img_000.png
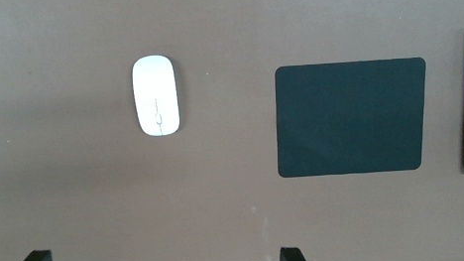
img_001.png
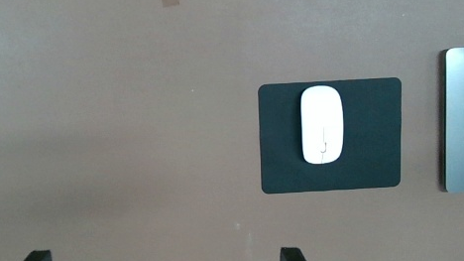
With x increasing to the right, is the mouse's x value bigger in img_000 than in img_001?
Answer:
no
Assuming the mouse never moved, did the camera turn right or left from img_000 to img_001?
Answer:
left
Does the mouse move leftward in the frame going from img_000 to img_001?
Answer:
no
